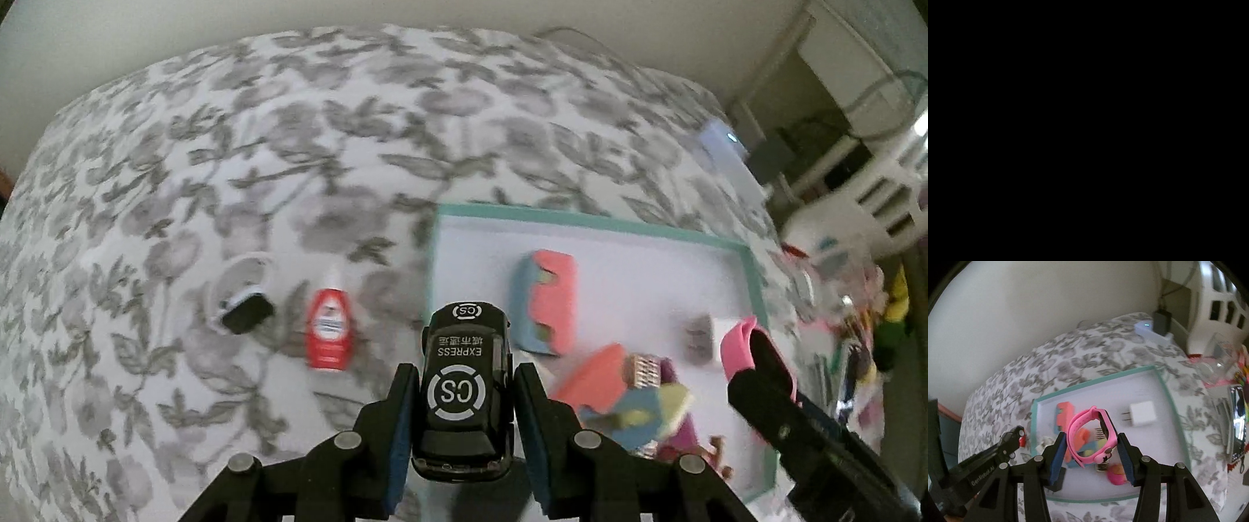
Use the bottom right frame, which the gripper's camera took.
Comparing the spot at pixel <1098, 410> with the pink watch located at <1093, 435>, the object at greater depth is the pink watch located at <1093, 435>.
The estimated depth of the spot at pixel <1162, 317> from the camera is 21 centimeters.
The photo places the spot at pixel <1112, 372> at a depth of 29 centimeters.
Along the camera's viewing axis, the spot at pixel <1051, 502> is 20 centimeters out.
